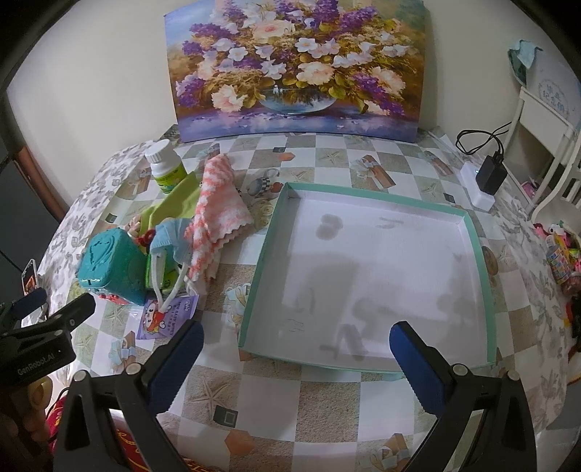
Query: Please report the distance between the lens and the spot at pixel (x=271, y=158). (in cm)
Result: 40.2 cm.
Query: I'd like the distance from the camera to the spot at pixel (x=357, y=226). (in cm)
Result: 29.8 cm.
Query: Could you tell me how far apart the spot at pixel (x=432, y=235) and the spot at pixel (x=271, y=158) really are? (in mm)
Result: 317 mm.
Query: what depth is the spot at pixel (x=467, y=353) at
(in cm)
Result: 19.2 cm.
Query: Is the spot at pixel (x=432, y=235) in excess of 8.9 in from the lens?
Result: Yep.
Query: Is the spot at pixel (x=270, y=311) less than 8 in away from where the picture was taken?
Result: Nope.
